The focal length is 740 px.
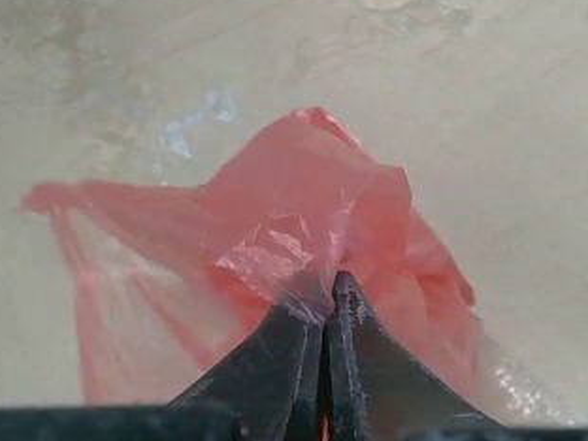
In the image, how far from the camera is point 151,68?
528 mm

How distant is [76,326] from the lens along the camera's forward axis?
19.21 inches

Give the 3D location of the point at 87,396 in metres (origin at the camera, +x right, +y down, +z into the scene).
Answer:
(-0.128, 0.109, 0.472)

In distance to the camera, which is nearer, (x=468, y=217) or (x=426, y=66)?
(x=468, y=217)

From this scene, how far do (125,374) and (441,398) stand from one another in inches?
16.12

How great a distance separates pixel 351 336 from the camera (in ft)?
0.34

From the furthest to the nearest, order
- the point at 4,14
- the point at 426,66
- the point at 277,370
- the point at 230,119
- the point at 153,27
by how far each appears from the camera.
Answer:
1. the point at 4,14
2. the point at 153,27
3. the point at 230,119
4. the point at 426,66
5. the point at 277,370

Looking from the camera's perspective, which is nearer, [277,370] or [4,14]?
[277,370]

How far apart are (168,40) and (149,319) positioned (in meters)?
0.20

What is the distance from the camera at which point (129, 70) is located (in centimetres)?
53.3

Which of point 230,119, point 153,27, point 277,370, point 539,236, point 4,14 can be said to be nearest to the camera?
point 277,370

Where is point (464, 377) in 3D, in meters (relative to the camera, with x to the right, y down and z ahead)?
(0.093, 0.086, 0.403)

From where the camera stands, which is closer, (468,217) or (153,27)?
(468,217)

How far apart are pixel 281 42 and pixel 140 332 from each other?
8.37 inches

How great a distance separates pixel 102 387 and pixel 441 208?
9.32 inches

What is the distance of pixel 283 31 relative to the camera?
0.51 meters

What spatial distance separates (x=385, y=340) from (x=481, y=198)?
34.4 centimetres

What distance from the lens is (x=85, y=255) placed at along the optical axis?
1.640 ft

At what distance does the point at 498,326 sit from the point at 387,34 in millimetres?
201

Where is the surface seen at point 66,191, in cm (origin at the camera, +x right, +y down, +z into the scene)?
(-15.6, -2.0, 51.9)

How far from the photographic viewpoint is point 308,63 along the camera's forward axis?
492 millimetres

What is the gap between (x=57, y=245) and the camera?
50.9cm

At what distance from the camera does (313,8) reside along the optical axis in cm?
50.2
